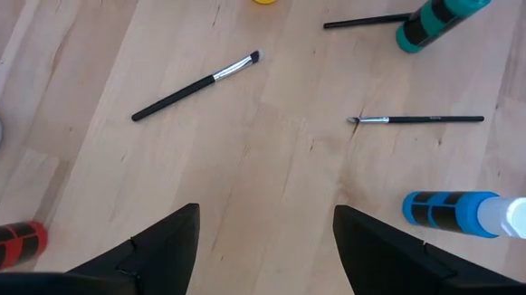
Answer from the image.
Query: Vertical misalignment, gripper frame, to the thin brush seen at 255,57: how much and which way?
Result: 5.7 cm up
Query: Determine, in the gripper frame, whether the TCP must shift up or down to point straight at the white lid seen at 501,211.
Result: Down
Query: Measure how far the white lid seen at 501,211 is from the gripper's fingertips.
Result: About 18.4 cm
